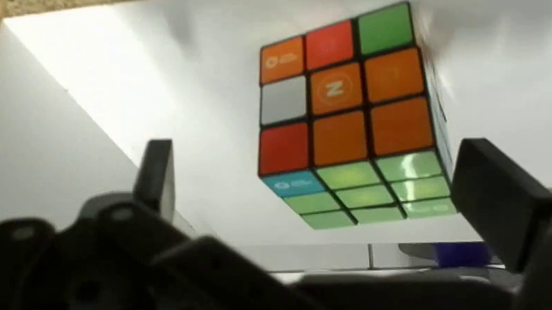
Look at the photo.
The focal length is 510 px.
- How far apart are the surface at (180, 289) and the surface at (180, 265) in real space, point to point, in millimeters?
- 4 millimeters
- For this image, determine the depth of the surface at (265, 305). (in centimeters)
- 7.8 centimeters
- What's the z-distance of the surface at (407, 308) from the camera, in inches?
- 3.6 inches
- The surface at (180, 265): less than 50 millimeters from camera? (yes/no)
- No
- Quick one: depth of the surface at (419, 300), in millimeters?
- 93 millimeters
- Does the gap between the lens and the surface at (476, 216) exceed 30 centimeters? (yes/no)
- No
